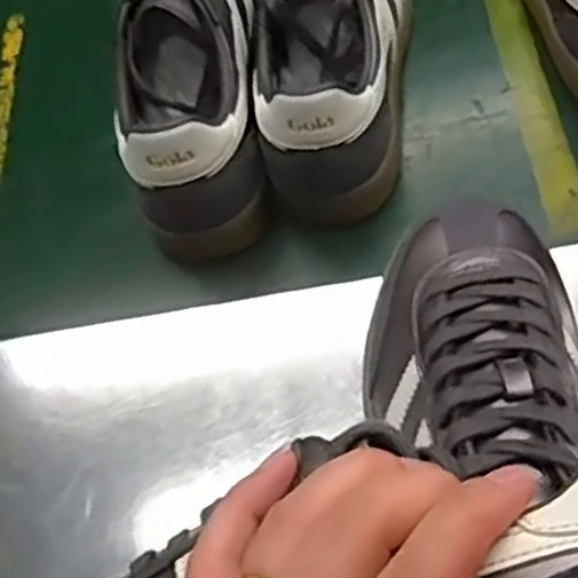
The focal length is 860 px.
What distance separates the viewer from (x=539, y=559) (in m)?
0.190

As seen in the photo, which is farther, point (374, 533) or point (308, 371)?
point (308, 371)

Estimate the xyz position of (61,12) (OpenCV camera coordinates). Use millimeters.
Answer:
(-152, -190, 607)

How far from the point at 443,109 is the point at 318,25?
9.6 centimetres

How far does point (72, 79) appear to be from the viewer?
22.76 inches

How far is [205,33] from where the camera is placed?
1.495 ft

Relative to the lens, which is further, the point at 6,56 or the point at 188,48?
the point at 6,56

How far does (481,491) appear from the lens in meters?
0.198

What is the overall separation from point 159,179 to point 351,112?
9.9 centimetres

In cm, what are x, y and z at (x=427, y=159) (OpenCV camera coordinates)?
(8.3, -7.7, 50.1)

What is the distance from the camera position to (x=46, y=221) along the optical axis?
0.536m

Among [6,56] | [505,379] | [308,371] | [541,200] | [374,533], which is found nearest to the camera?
[374,533]

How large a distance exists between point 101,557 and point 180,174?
0.585 ft

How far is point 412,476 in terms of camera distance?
21.5 cm

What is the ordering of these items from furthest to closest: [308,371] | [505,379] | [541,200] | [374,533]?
[541,200] → [308,371] → [505,379] → [374,533]

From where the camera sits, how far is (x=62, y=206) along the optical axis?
0.541 metres

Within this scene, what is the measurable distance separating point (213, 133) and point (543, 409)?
8.70 inches

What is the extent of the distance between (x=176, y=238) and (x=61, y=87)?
162mm

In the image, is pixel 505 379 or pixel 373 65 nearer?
pixel 505 379

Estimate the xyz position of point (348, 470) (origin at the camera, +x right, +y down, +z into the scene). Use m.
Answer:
(0.016, 0.047, 0.221)

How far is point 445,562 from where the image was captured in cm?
19.0

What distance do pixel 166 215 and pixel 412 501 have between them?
30.1 centimetres

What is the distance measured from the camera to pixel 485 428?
294 millimetres
